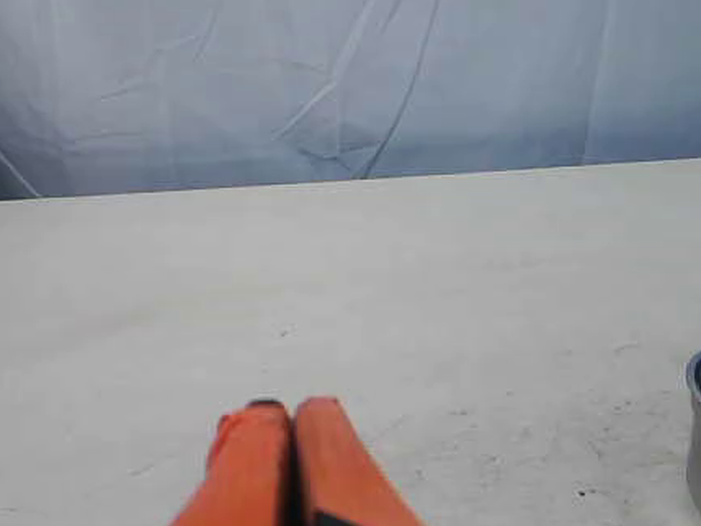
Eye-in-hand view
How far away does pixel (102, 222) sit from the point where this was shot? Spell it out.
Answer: Sixty-two centimetres
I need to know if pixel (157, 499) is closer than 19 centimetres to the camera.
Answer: No
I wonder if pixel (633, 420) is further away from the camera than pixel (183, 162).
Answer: No
